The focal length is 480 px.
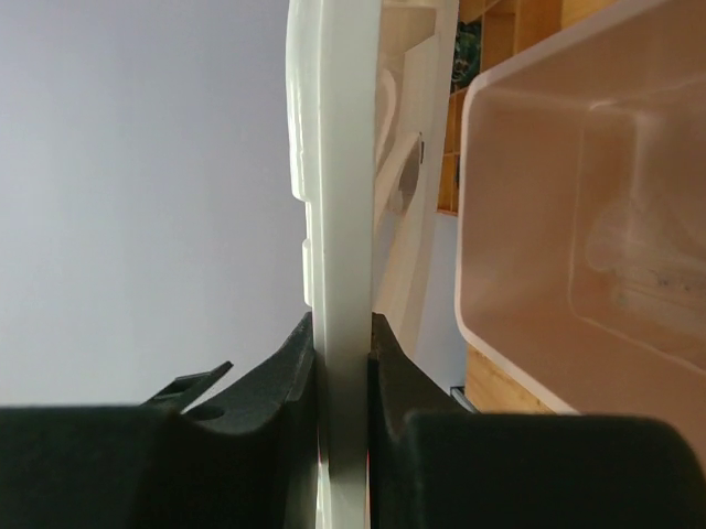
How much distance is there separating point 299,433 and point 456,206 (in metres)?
0.65

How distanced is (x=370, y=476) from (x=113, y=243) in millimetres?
703

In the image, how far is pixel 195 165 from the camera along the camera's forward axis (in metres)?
0.71

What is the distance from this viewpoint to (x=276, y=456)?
0.06 m

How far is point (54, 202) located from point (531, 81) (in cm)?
65.9

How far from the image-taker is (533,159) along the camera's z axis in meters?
0.40

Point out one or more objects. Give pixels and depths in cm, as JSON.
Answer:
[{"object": "bin", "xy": [566, 198], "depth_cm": 41.0}]

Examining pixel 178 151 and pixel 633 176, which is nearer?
pixel 633 176

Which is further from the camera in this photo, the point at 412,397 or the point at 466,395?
the point at 466,395

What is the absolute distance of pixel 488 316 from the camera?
1.326 feet

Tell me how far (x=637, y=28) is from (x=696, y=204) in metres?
0.18

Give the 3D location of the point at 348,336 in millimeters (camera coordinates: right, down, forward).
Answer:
(-1, 15, 100)

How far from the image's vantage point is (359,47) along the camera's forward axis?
0.08 metres

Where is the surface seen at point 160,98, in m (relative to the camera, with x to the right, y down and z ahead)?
(-0.277, -0.239, 0.686)

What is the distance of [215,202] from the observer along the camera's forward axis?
722 millimetres

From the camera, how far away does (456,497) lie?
0.098ft

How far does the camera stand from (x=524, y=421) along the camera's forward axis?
3.3 cm

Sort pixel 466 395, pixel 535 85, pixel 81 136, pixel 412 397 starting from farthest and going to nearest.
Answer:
pixel 466 395
pixel 81 136
pixel 535 85
pixel 412 397
